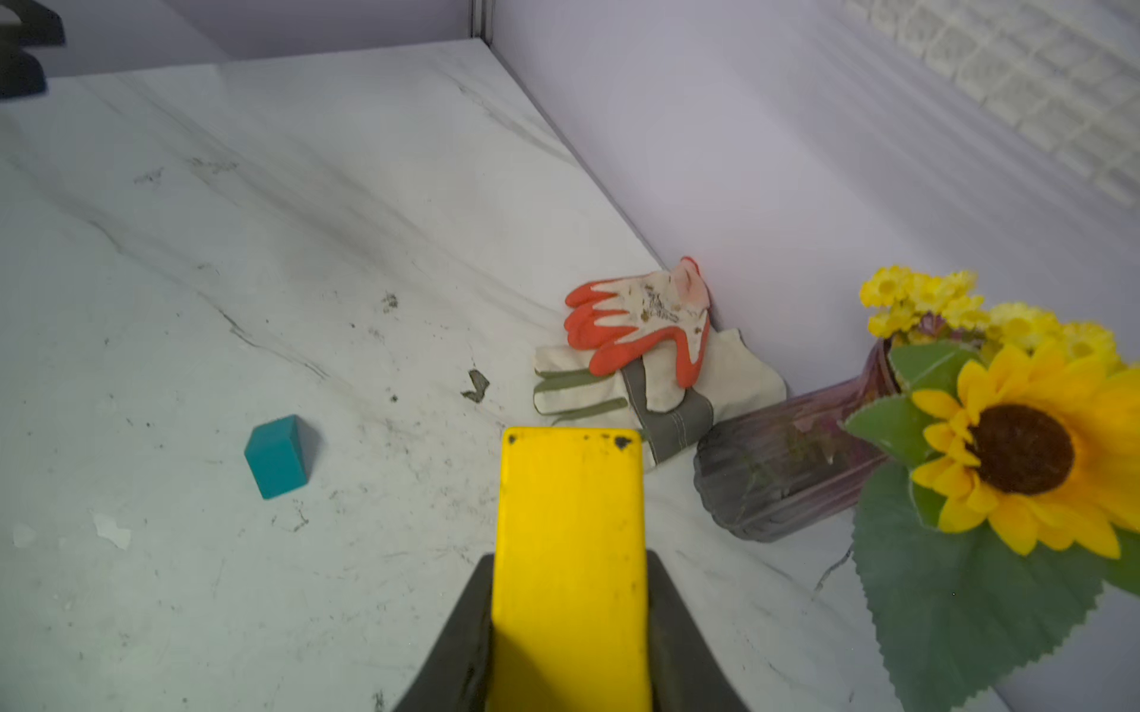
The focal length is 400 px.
> What length does the teal block at (275, 458) have? Tell me briefly.
Approximately 5.3 centimetres.
> Give an estimate of the distance between the vase at (781, 466) and the teal block at (275, 458). Tell me briefly.
About 37.6 centimetres.
